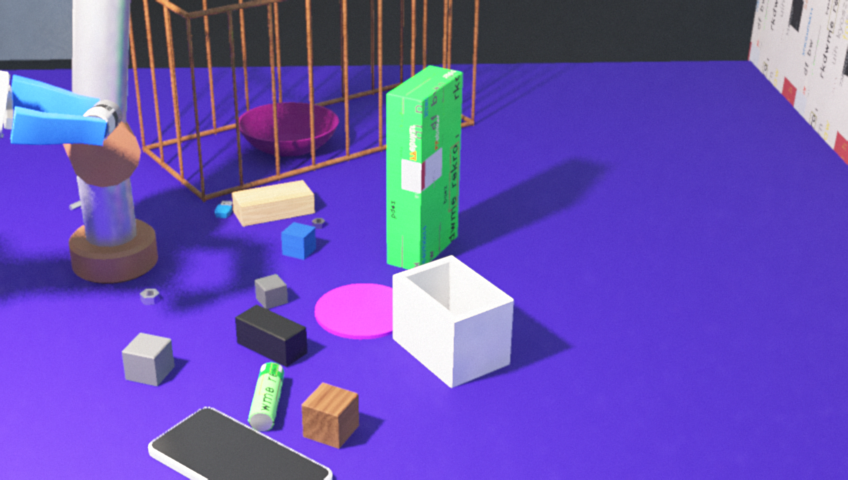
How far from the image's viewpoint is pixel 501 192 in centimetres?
134.1

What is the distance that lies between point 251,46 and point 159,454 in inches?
116.26

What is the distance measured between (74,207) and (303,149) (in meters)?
0.278

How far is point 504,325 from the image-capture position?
101.1 centimetres

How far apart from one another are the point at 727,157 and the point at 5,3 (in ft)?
8.912

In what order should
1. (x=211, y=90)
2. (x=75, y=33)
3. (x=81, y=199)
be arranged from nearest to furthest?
(x=75, y=33) → (x=81, y=199) → (x=211, y=90)

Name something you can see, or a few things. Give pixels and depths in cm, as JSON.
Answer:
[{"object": "cube", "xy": [298, 240], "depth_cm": 118.9}]

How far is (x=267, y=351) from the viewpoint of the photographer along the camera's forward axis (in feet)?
3.395

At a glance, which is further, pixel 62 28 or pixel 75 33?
pixel 62 28

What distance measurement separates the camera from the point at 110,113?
95.7 centimetres

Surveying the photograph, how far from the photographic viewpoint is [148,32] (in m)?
1.303

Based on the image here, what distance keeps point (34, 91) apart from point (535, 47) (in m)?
2.914

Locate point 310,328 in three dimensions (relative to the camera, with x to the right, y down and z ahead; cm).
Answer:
(-10.8, 8.4, 108.4)

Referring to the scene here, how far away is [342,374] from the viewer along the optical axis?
1.020 metres

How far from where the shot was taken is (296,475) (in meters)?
0.889

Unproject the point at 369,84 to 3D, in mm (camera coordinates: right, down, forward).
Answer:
(-78, -223, 1637)

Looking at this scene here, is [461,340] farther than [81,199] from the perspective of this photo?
No

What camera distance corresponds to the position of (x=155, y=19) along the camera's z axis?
3956 millimetres
